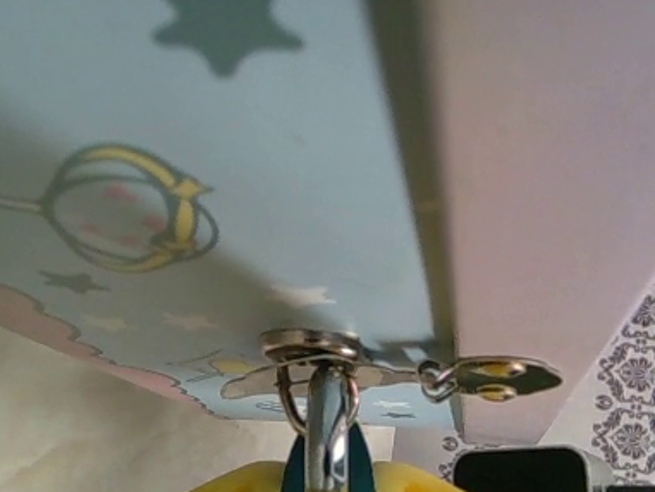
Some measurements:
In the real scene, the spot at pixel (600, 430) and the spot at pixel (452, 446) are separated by 5.3 in, point to point.
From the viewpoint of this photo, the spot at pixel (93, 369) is 5.4 in away.
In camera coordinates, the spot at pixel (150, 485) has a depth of 6.5 in.
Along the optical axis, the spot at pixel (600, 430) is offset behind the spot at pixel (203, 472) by 16.4 in.
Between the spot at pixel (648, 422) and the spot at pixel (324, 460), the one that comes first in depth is the spot at pixel (324, 460).
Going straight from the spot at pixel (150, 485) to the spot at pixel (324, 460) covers 4.1 in.
